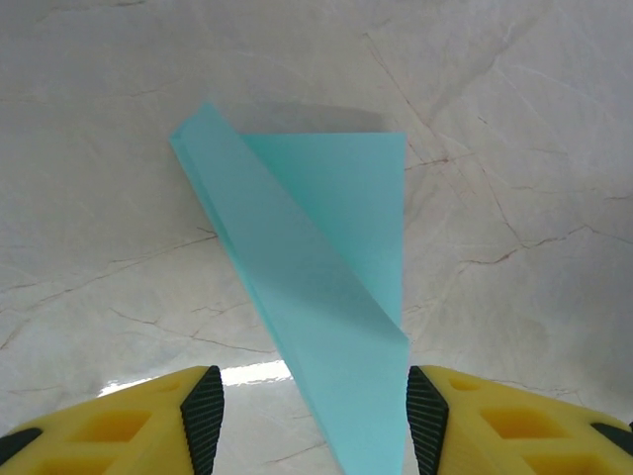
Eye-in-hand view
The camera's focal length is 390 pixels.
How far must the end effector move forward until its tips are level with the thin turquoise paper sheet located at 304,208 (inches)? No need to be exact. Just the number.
3
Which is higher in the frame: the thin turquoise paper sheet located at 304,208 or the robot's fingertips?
the thin turquoise paper sheet located at 304,208
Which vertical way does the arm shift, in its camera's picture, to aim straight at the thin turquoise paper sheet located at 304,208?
up
